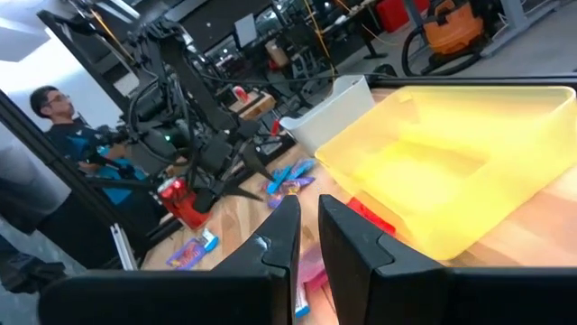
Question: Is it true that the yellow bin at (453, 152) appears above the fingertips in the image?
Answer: Yes.

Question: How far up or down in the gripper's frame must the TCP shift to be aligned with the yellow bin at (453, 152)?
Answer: 6.4 cm down.

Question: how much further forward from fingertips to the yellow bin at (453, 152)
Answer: Approximately 25.7 cm.

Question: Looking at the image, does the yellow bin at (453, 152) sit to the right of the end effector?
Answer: yes

